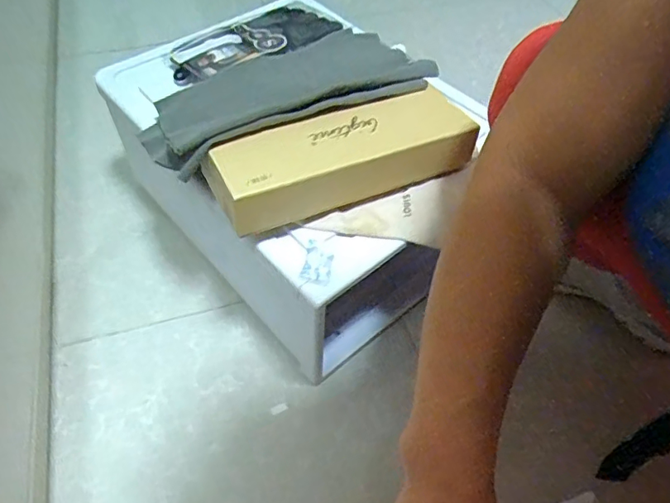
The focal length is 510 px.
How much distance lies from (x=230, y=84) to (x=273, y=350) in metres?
0.301

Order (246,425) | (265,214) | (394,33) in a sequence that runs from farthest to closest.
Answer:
1. (394,33)
2. (246,425)
3. (265,214)

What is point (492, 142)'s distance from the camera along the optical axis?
0.324 m

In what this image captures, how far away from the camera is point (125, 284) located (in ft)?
2.122

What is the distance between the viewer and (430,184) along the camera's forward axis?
1.678ft

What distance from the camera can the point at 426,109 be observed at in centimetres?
54.1

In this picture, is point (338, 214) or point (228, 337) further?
point (228, 337)

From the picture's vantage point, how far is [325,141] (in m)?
0.461

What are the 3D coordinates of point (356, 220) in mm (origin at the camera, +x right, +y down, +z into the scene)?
(20, -29, 478)

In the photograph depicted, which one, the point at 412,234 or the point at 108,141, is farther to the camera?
the point at 108,141

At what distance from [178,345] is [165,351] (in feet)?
0.051

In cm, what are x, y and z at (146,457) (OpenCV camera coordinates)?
(-19.1, 20.9, 52.1)

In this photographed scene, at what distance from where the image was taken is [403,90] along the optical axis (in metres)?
0.514

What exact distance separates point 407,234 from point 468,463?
229 millimetres

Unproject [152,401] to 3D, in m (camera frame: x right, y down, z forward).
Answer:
(-0.197, 0.162, 0.554)

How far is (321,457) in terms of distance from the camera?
52.2 cm

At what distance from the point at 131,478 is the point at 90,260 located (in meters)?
0.282

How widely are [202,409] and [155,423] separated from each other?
0.162 feet

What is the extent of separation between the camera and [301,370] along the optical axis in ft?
1.857

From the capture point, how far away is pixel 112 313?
620 mm

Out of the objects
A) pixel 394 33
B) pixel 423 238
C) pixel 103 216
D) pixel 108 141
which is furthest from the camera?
pixel 394 33

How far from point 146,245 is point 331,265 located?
0.339 metres

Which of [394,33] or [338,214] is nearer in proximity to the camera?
[338,214]
